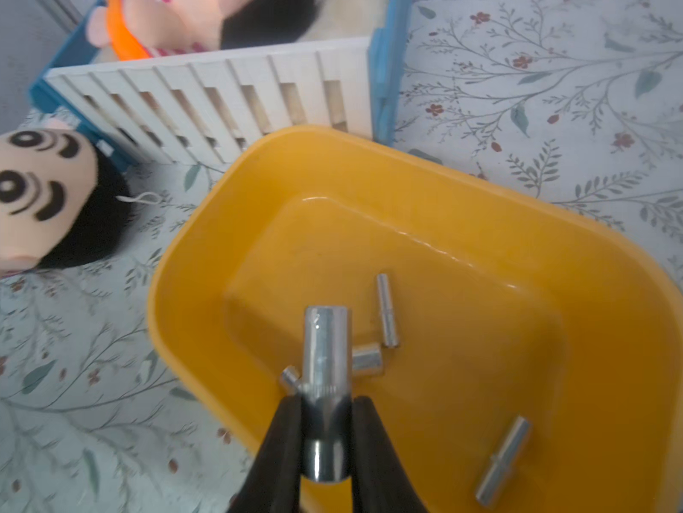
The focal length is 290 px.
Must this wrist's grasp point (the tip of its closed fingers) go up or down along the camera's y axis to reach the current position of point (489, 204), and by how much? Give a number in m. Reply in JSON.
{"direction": "up", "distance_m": 0.076}

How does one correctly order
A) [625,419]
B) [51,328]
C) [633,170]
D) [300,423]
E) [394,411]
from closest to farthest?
[300,423] → [625,419] → [394,411] → [633,170] → [51,328]

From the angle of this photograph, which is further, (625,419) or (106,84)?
(106,84)

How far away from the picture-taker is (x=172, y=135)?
25.9 centimetres

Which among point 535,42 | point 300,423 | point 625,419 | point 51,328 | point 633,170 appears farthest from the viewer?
point 535,42

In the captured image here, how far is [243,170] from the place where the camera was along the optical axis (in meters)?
0.197

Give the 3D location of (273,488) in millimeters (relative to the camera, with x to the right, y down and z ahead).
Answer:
(-15, 45, 60)

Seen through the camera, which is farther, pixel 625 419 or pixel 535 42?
pixel 535 42

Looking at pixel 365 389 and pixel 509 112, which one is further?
pixel 509 112

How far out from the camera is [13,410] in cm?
22.3

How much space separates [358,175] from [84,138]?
24.6 centimetres

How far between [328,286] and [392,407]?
86 millimetres

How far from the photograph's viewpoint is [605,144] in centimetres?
22.8

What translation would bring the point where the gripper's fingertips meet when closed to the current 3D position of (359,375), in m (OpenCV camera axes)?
(0.016, 0.019, 0.084)

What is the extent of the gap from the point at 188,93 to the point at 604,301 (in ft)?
0.954

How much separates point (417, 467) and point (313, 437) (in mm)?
118

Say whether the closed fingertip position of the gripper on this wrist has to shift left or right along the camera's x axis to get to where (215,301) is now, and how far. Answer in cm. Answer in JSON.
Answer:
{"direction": "left", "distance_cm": 9.2}

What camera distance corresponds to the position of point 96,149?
0.241m

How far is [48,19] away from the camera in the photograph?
0.463 meters

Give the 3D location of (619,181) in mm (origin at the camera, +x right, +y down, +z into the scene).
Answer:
(196, -50, 216)

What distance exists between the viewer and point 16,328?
0.835 ft

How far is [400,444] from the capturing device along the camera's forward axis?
0.570ft

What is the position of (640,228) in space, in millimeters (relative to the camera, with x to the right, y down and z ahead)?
(196, -17, 201)

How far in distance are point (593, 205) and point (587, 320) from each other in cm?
9.2

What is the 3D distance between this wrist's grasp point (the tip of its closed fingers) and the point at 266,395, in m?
0.097

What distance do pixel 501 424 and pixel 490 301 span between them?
0.066m

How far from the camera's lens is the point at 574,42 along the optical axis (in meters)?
0.271
